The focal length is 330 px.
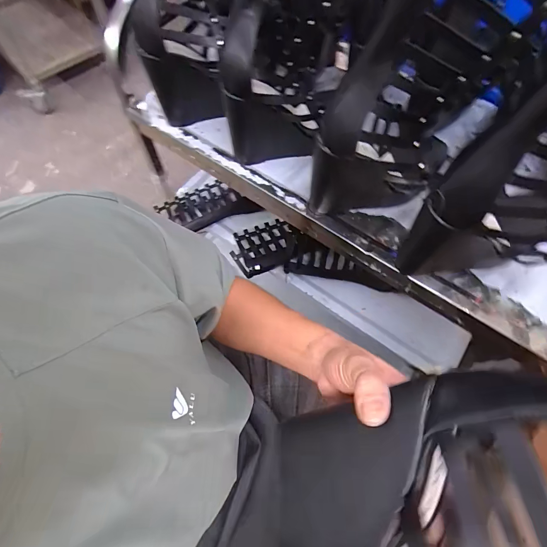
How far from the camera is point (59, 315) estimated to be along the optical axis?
0.642ft

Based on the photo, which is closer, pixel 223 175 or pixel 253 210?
pixel 223 175

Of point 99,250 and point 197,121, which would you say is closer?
point 99,250

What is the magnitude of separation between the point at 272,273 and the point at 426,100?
495mm

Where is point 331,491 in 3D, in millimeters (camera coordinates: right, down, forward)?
(42, 157, 235)

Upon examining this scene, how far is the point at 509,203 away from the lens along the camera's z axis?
1.053ft

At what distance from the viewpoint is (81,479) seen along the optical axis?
19.6cm

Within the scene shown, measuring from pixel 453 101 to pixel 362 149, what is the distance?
10.3 centimetres

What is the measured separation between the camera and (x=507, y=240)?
1.159 feet

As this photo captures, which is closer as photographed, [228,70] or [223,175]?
[228,70]

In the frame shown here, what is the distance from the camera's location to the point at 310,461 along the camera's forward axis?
0.859ft

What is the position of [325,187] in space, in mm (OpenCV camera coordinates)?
(76, -125, 476)

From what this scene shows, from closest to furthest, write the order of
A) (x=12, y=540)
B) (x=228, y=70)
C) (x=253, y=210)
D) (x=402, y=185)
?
(x=12, y=540), (x=402, y=185), (x=228, y=70), (x=253, y=210)

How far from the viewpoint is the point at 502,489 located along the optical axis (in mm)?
235

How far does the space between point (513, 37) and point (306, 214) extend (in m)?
0.313

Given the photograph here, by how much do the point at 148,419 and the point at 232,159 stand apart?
0.467 meters

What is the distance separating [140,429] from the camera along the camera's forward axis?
229 millimetres

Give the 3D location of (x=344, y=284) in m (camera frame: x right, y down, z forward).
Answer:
(0.170, 0.025, 0.781)

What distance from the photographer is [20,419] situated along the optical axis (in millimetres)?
167

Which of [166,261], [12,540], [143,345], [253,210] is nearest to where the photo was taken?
[12,540]

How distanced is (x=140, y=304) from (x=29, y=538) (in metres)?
0.141

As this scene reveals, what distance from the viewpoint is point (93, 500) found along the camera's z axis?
8.21 inches
